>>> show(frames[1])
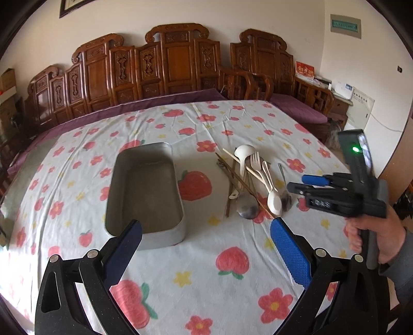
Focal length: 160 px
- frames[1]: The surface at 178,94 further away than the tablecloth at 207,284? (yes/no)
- yes
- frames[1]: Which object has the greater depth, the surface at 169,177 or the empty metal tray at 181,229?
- the surface at 169,177
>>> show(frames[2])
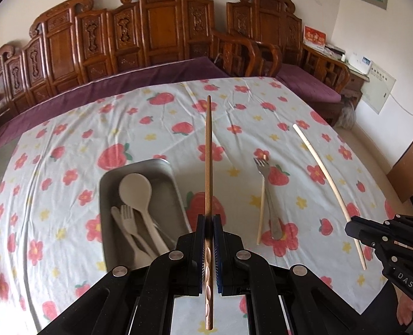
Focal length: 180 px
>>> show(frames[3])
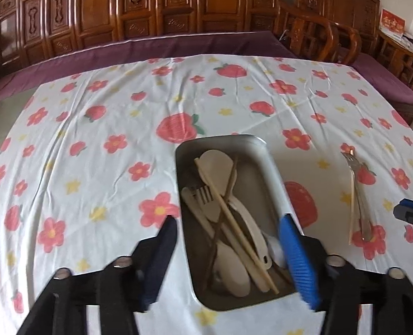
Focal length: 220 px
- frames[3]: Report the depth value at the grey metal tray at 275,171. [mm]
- 262mm
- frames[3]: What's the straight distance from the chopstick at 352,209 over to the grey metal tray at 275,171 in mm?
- 150mm
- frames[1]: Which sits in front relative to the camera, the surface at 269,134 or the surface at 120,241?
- the surface at 120,241
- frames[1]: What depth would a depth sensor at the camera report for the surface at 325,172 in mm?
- 354mm
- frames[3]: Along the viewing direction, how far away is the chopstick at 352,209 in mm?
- 278mm
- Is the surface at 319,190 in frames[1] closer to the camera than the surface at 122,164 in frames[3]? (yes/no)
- yes
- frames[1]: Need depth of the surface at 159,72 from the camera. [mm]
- 1038mm
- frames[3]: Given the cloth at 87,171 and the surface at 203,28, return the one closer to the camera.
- the cloth at 87,171
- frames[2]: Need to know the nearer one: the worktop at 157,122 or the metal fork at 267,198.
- the metal fork
